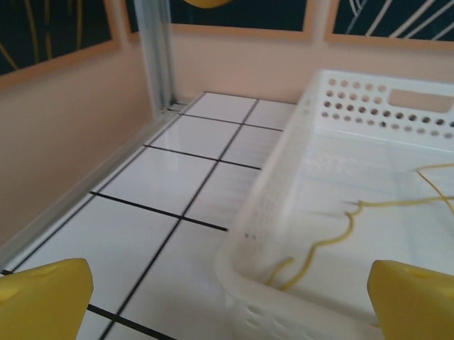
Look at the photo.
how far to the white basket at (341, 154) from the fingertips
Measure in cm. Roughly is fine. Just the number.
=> 30
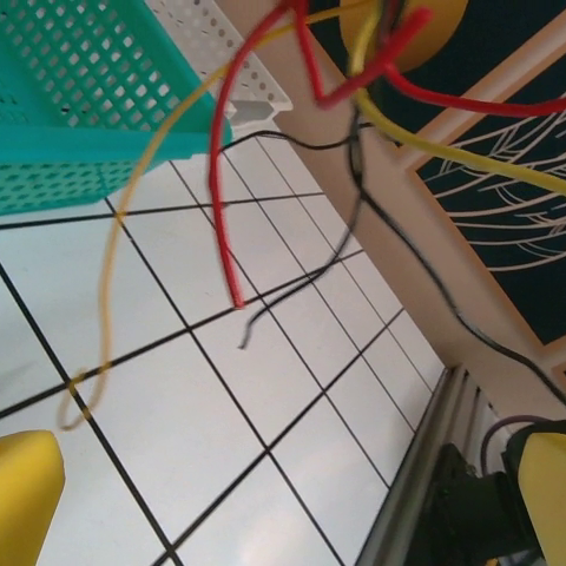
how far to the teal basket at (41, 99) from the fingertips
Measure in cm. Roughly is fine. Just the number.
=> 34
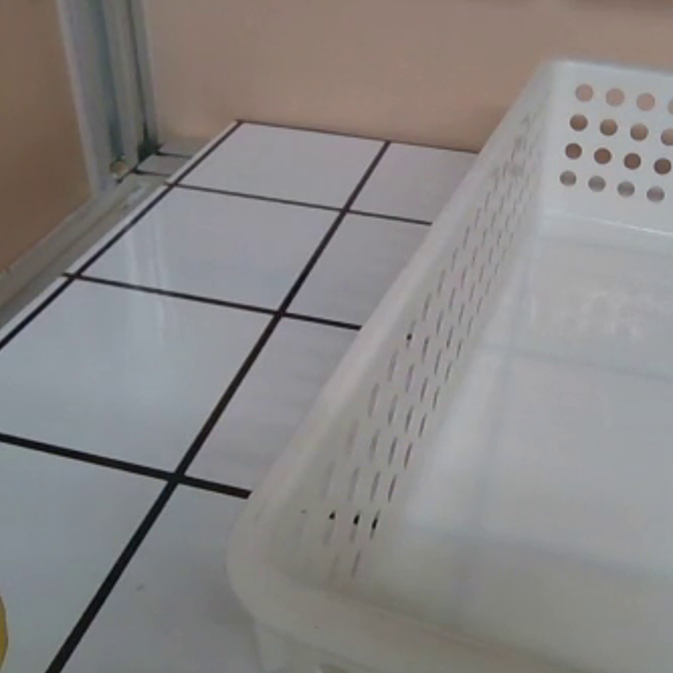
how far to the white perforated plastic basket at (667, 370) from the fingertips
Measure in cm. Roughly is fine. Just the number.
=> 25
